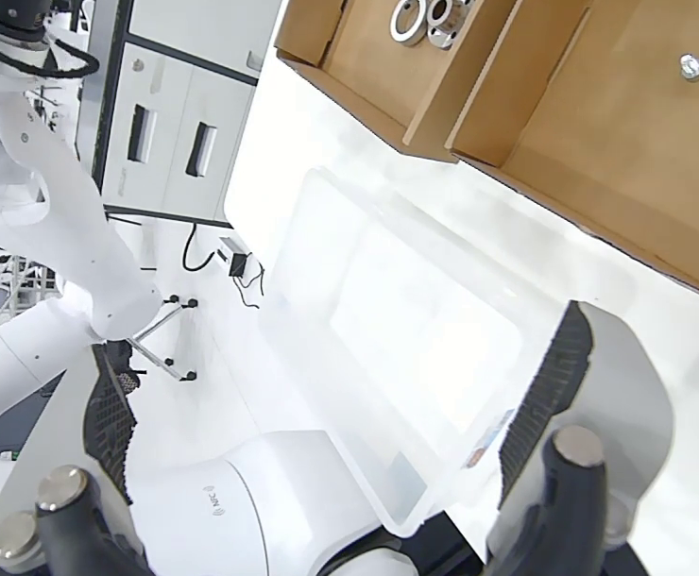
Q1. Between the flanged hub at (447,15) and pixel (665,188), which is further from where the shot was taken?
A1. flanged hub at (447,15)

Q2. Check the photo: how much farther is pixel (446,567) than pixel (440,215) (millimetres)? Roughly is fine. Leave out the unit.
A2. 191

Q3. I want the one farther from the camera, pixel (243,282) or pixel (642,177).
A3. pixel (243,282)

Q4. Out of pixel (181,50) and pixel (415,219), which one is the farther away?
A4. pixel (181,50)

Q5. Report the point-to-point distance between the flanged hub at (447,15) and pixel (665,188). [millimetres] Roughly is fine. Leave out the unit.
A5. 261

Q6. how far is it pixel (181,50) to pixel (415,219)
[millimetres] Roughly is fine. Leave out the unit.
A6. 695

